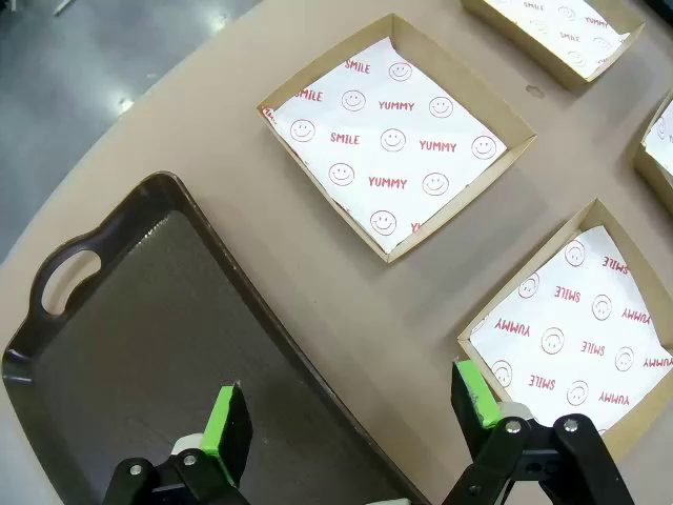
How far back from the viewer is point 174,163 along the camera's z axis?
281mm

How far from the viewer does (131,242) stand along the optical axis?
27.2 centimetres

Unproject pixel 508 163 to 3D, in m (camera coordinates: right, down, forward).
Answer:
(0.118, -0.064, 0.236)

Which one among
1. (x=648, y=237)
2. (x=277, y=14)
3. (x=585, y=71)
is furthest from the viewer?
(x=277, y=14)

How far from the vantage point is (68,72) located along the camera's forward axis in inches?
42.45

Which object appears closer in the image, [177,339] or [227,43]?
[177,339]

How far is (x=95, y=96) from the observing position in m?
1.014

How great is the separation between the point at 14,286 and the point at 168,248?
216mm

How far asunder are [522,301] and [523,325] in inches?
0.62

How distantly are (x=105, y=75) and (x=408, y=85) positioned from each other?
1.236 meters

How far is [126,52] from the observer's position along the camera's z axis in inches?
40.56

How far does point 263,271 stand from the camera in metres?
0.255

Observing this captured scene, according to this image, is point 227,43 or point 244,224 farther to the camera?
point 227,43

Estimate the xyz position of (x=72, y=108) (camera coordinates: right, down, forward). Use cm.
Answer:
(-91.7, -51.8, 102.7)

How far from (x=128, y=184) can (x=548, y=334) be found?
1.116 ft

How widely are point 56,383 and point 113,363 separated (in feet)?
0.274

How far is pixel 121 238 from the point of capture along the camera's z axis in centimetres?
27.1

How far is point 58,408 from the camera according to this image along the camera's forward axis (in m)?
0.262

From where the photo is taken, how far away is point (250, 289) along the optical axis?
0.755 feet

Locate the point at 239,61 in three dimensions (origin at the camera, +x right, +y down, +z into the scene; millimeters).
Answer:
(-83, -168, 289)

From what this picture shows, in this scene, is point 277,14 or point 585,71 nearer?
point 585,71

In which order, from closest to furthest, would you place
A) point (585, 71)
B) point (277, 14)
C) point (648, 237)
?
point (648, 237) → point (585, 71) → point (277, 14)

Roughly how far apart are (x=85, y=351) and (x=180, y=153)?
18.5 cm
